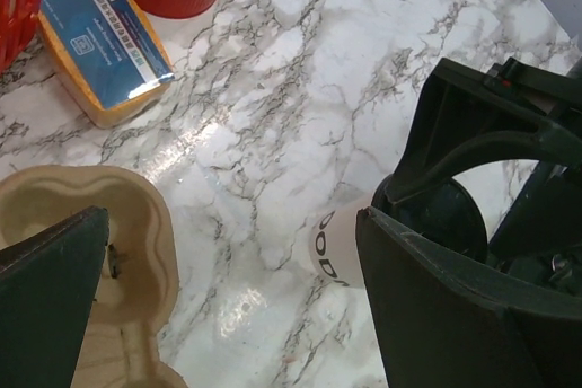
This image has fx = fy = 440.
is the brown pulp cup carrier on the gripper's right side No
